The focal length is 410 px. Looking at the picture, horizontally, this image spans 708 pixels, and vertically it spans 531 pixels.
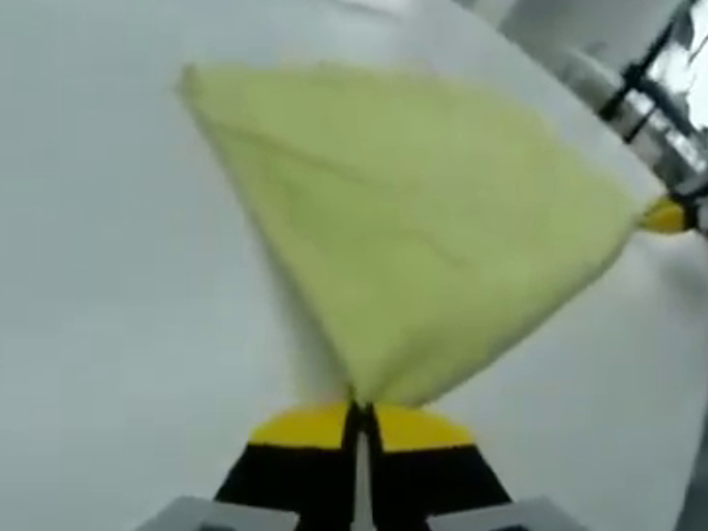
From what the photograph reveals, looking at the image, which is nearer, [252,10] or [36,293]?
[36,293]

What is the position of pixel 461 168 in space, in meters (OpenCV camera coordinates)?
(0.070, -0.063, 0.261)

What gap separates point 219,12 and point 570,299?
340 mm

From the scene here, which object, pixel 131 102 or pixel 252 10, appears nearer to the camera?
pixel 131 102

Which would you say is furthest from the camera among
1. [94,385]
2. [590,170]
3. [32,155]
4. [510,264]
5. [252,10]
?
[590,170]

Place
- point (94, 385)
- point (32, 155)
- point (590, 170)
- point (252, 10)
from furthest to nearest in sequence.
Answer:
point (590, 170) → point (252, 10) → point (32, 155) → point (94, 385)

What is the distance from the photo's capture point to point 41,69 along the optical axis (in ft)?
0.535

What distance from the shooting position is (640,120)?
5.139 feet

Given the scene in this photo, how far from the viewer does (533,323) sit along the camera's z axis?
198mm

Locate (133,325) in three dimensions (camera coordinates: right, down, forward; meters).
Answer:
(-0.070, 0.020, 0.119)

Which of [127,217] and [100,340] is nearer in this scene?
[100,340]

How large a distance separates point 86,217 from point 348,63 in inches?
9.82

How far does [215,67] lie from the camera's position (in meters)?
0.227

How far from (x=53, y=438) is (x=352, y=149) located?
0.641 ft

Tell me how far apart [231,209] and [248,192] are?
0.046 feet

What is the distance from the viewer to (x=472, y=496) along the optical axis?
0.231ft

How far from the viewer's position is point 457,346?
0.164 metres

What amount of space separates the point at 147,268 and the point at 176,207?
0.105 feet

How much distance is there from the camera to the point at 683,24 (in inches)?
28.18

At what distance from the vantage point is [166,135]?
0.175 meters

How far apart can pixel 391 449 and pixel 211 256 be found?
0.096m

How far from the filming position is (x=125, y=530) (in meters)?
0.081

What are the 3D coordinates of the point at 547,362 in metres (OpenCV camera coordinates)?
(0.096, 0.050, 0.188)
